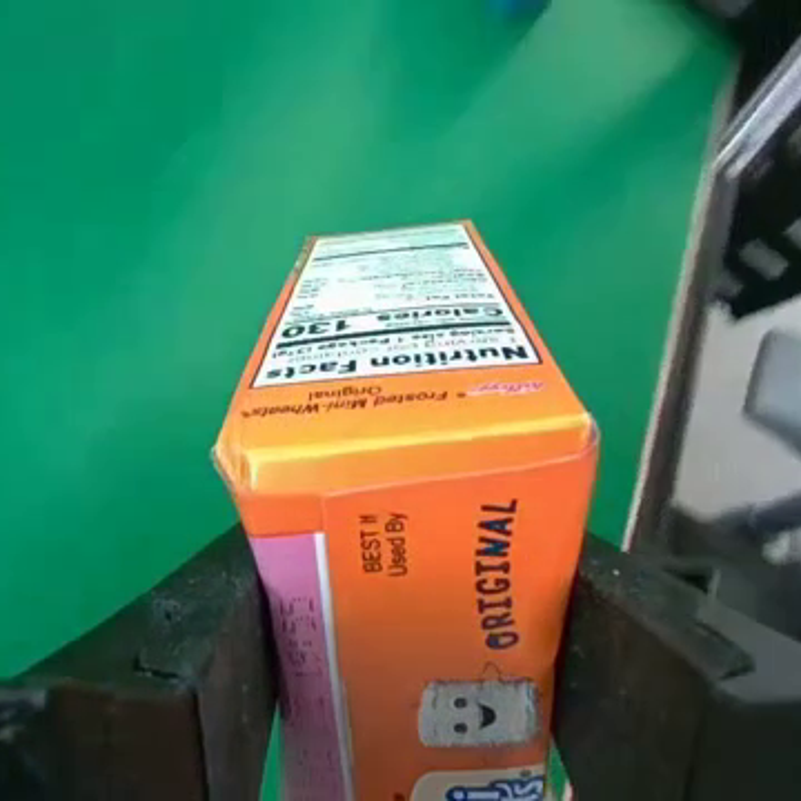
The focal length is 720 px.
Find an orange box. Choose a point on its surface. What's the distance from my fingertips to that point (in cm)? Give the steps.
Where the fingertips would meet: pixel (402, 533), depth ≈ 11.0 cm
Orange box: pixel (410, 512), depth ≈ 7.6 cm
Forward = object depth − fingertip depth = 7.6 − 11.0 = -3.4 cm
Right of the fingertips ≈ -0.2 cm
Down from the fingertips ≈ -0.8 cm
Total distance = √(forward² + right² + down²) = √((-3.4)² + (-0.2)² + (-0.8)²) = 3.5 cm
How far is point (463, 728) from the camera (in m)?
0.089
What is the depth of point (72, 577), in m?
0.251
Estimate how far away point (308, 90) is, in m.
0.345
